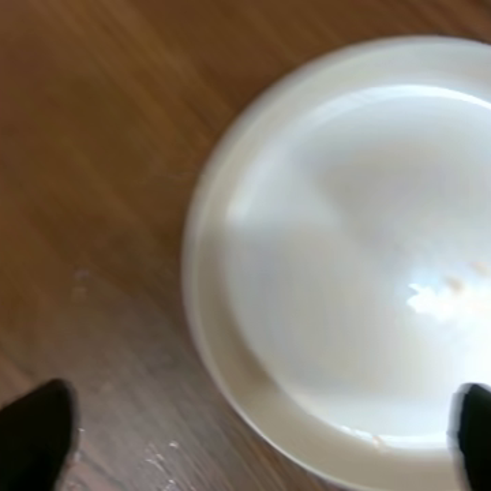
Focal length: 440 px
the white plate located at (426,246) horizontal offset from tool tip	Right: 7.5cm
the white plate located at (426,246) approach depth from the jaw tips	11.3cm
